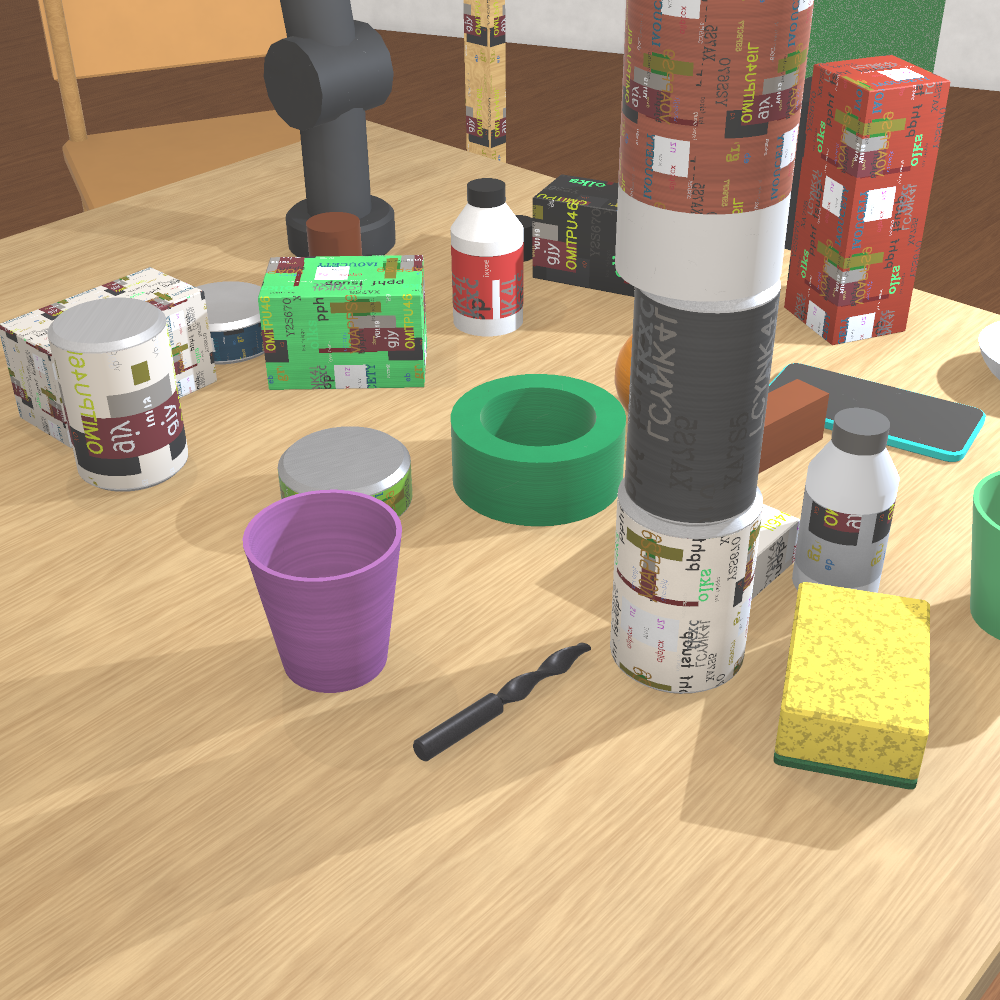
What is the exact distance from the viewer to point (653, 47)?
52.7 centimetres

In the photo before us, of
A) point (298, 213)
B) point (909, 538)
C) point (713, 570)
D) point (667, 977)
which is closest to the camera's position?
point (667, 977)

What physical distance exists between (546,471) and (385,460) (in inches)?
4.13

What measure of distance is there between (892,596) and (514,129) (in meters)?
3.07

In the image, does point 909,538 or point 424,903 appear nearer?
point 424,903

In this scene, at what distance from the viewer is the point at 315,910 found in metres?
0.59

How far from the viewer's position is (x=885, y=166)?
0.97 m

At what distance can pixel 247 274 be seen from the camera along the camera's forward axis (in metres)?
1.16

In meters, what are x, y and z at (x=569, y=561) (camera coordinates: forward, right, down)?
(0.807, 0.043, 0.038)

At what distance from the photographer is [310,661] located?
0.69 metres

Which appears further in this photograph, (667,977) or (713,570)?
(713,570)

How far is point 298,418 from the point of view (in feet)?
3.13

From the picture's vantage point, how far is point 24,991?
21.94 inches

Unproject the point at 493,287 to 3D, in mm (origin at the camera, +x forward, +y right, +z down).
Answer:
(1035, -5, -167)

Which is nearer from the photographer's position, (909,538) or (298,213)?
(909,538)

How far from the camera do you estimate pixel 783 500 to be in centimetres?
86.0

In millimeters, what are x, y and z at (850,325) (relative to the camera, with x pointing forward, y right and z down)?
(1035, 276, -137)

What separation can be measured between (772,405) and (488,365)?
23.5 cm

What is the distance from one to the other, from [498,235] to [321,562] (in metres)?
0.38

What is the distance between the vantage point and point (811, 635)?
68.6 cm

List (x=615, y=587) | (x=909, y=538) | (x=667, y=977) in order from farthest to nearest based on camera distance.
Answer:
(x=909, y=538), (x=615, y=587), (x=667, y=977)

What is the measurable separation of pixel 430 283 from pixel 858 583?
0.53m

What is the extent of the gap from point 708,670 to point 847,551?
11.6 cm
